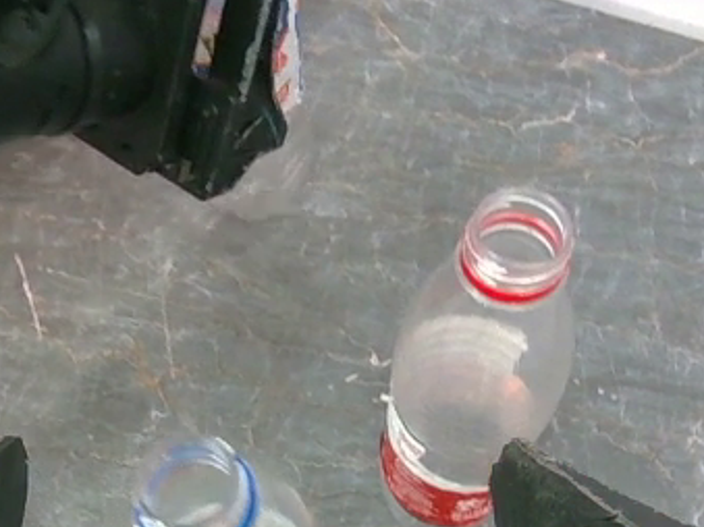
Stitching this image onto the left end of a panorama, would the red-labelled bottle @ (482, 359) sit nearer the stitch line than the far edge? -> yes
If I widen the canvas only on the side opposite where the red-labelled bottle @ (482, 359) lies relative to the gripper, do I extend the left or right edge? -> left
